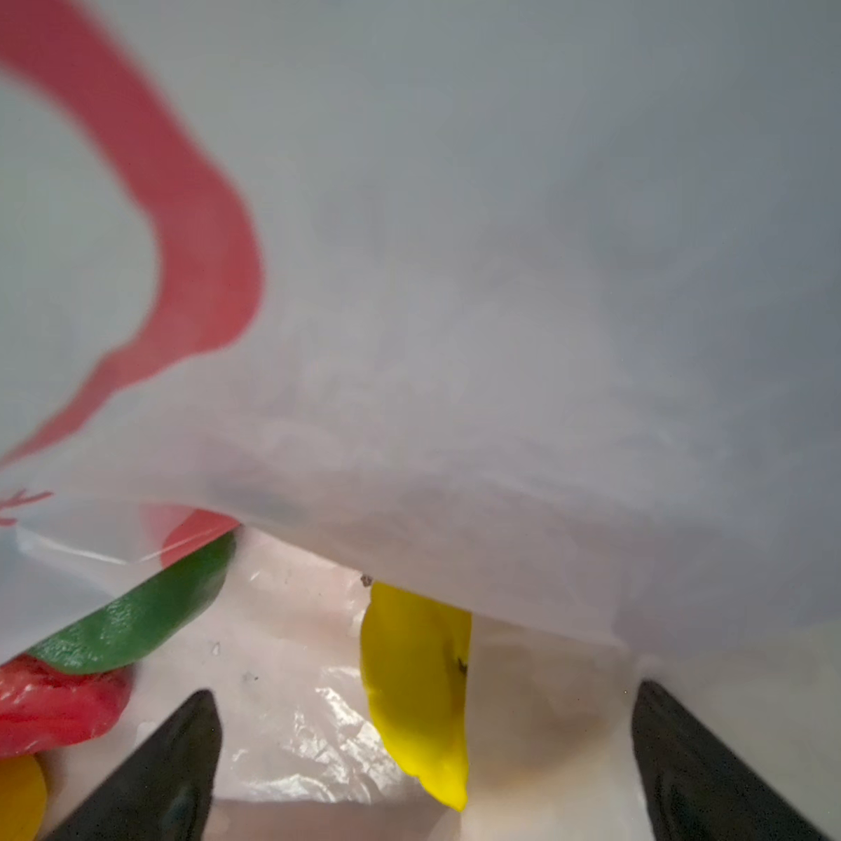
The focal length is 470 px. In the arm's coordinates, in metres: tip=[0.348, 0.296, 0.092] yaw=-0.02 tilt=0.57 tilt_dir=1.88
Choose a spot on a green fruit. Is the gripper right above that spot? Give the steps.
Green fruit: pixel (142, 612)
Going straight down, the gripper lands at: (456, 605)
Error right in the image ≈ -0.091 m
Error up in the image ≈ 0.004 m
Image right, in the arm's axes = (cos(yaw), sin(yaw)) = (cos(-0.02), sin(-0.02)) = (1.000, -0.020)
Image up, in the arm's axes = (-sin(yaw), cos(yaw)) = (0.020, 1.000)
Move = error right × image right + error up × image up = -0.091 × (1.000, -0.020) + 0.004 × (0.020, 1.000) = (-0.091, 0.006) m
Goal = tip + move = (0.348, 0.296) + (-0.091, 0.006) = (0.257, 0.302) m
Distance to move = √((-0.091)² + 0.006²) = 0.091 m
Lined up (within 0.02 m)? 0.091 ≥ 0.02, so no
